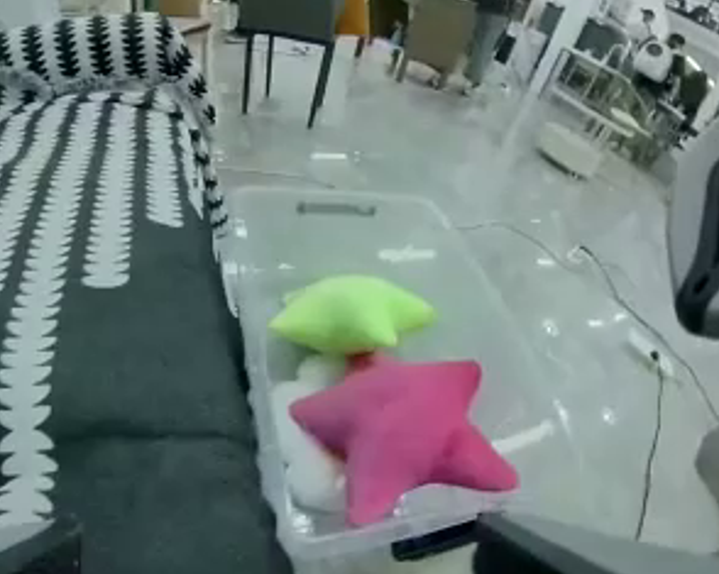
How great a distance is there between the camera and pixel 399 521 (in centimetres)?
34.1

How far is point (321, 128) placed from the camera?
5.701 feet

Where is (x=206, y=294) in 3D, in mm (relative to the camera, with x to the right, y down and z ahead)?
(-171, 6, 392)

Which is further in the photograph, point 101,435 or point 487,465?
point 487,465

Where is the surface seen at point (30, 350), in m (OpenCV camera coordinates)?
(-0.280, 0.047, 0.237)

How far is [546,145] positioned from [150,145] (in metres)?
2.57

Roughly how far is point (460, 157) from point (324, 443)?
1758mm

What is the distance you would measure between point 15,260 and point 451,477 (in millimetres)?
615

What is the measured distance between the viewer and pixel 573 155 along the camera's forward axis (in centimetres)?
228.7

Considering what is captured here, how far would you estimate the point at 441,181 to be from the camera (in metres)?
1.64

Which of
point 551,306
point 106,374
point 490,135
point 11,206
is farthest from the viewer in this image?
point 490,135

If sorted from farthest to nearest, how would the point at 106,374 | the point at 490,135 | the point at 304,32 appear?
the point at 490,135 → the point at 304,32 → the point at 106,374

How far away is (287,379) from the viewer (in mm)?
712

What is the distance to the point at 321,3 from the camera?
126.4 centimetres

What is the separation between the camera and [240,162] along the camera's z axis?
1329mm

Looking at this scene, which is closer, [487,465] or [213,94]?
[487,465]

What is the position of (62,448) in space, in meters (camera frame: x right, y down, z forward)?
(-0.222, 0.118, 0.204)

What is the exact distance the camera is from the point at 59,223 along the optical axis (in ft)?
1.15

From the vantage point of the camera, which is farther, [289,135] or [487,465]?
[289,135]

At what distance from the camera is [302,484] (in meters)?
0.55

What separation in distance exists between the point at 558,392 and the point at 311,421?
720 mm

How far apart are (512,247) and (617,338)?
19.76 inches

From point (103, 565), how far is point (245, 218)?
0.65 m
